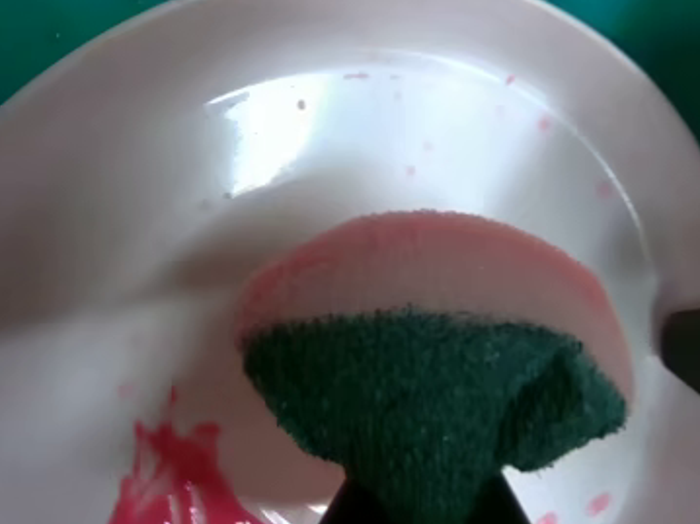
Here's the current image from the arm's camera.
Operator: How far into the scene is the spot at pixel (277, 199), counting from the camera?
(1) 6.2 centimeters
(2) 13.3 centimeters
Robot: (2)
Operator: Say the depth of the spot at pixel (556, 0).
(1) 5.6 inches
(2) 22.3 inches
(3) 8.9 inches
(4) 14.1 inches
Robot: (1)
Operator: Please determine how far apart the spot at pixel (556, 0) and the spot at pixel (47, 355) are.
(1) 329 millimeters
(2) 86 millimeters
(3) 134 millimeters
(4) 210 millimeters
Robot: (3)
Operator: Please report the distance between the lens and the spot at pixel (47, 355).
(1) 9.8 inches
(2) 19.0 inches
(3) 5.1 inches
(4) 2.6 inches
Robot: (3)
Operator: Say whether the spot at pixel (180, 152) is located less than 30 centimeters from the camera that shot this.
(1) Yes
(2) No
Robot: (1)
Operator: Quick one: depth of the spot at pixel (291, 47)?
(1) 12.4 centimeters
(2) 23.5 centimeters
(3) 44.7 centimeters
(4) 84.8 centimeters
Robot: (1)
